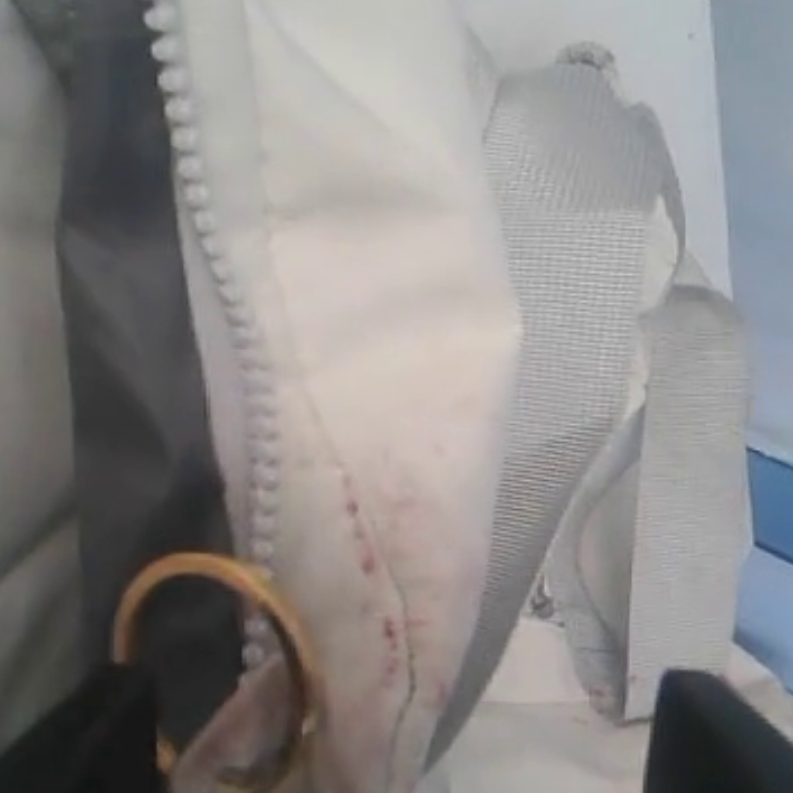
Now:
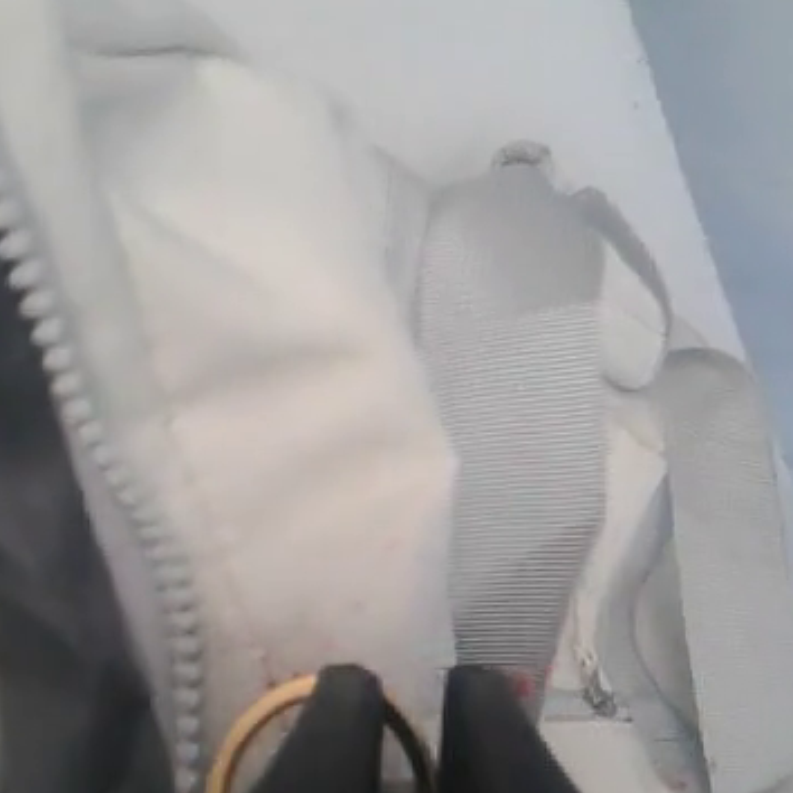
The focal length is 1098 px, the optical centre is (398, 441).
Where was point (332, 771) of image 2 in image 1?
on the gripper
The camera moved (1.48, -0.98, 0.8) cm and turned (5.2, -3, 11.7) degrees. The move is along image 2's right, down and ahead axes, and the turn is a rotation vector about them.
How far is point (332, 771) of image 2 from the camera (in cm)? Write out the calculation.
In image 1: it moves with the camera, so can't triangulate
Estimated depth ≈ 9.1 cm
